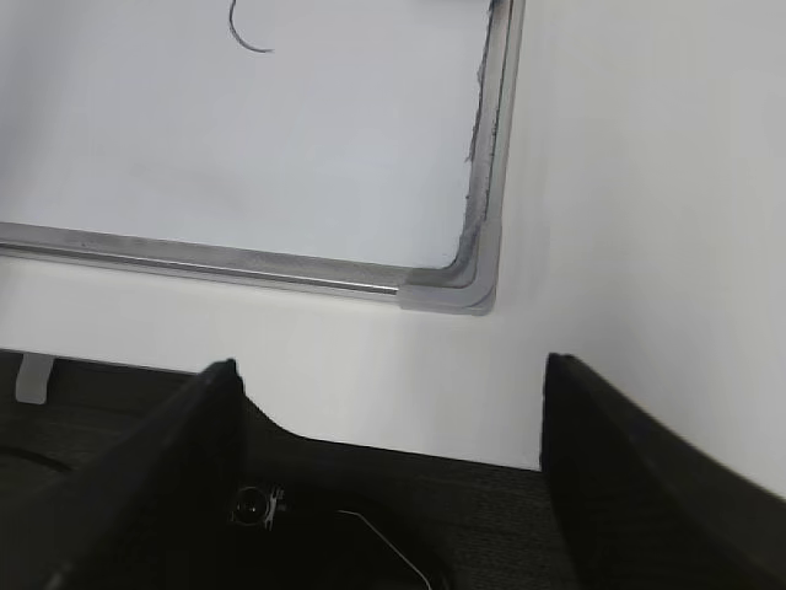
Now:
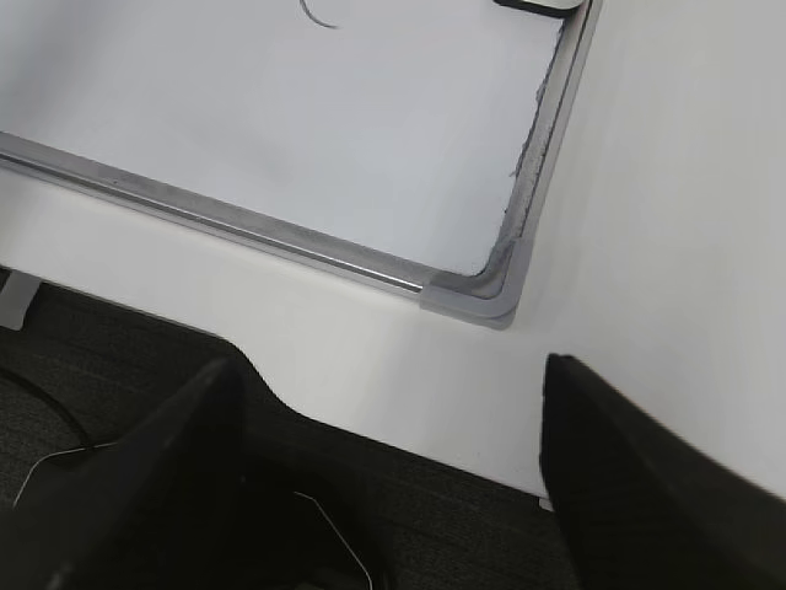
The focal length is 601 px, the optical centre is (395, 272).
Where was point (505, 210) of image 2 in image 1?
[466, 197]
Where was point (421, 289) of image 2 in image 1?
[398, 290]
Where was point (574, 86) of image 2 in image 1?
[513, 59]
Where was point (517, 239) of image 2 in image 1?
[483, 222]
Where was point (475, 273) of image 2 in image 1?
[448, 264]
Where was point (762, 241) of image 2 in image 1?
[729, 176]
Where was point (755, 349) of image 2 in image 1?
[742, 286]
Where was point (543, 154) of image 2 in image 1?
[494, 133]
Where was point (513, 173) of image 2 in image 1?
[468, 159]
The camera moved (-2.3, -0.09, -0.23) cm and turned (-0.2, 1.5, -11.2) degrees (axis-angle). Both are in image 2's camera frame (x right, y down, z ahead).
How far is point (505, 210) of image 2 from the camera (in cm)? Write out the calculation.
Same point in image 1: (466, 197)
Lens distortion: small
With the camera's turn undone = (466, 197) rotated by (0.2, -1.5, 11.2) degrees = (464, 209)
Shift in x = 464 - 505 = -41 px
Pixels from centre = 464 - 395 = 69 px
Depth = (focal length * move right - pixels from centre * move ahead) / shift = (601 * (-2.3) - 69 * (-0.23)) / (-41) = (-1382.3 - (-15.87)) / (-41) = -1366.43 / (-41) = 33.3 cm
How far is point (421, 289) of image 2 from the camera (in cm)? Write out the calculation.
Same point in image 1: (398, 290)
Lens distortion: small
With the camera's turn undone = (398, 290) rotated by (0.2, -1.5, 11.2) degrees = (379, 287)
Shift in x = 379 - 421 = -42 px
Pixels from centre = 379 - 395 = -16 px
Depth = (focal length * move right - pixels from centre * move ahead) / shift = (601 * (-2.3) - (-16) * (-0.23)) / (-42) = (-1382.3 - 3.68) / (-42) = -1385.98 / (-42) = 33.0 cm
